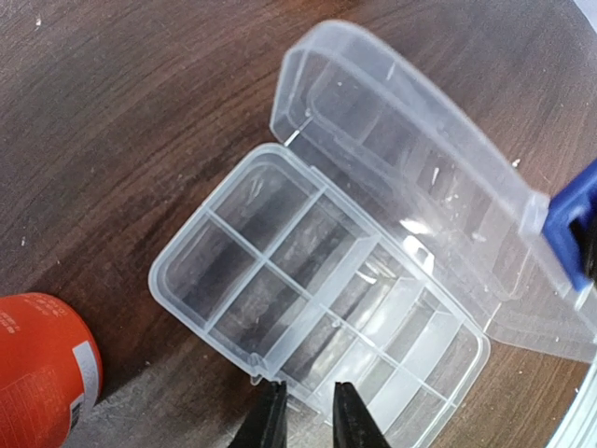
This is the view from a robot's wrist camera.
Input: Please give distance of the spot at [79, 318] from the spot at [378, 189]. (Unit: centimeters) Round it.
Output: approx. 13 cm
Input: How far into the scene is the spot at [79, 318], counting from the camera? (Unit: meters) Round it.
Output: approx. 0.09 m
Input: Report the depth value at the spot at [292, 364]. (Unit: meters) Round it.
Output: approx. 0.11 m
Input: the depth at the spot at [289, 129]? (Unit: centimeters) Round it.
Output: approx. 12 cm
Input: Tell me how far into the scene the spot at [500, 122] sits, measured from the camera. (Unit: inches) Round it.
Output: approx. 6 in
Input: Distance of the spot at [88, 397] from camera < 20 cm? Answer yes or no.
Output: yes
